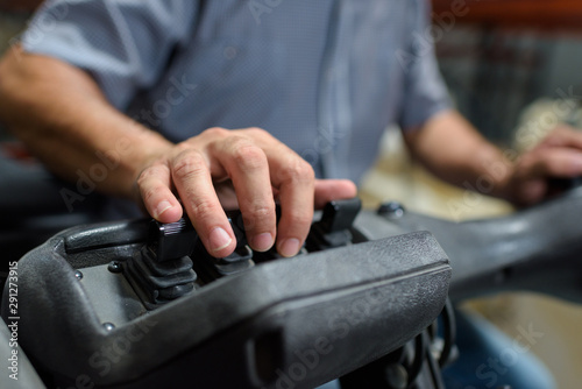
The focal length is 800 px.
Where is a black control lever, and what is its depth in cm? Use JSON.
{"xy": [163, 263], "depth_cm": 46.0}
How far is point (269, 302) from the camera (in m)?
0.371
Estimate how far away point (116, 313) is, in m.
0.438
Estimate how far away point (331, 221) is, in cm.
51.9
